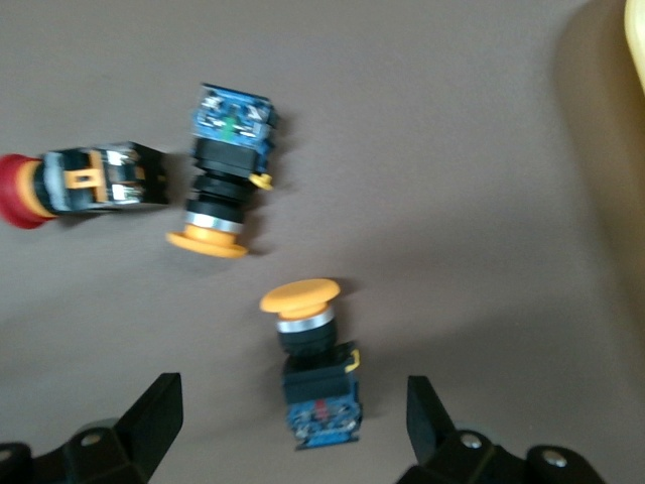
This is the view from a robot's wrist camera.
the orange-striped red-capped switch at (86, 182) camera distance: 18 cm
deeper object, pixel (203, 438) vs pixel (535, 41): Pixel (203, 438)
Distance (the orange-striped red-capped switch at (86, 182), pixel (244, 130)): 8 cm
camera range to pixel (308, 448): 19 cm
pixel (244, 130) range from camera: 18 cm
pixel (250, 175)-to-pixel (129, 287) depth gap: 4 cm
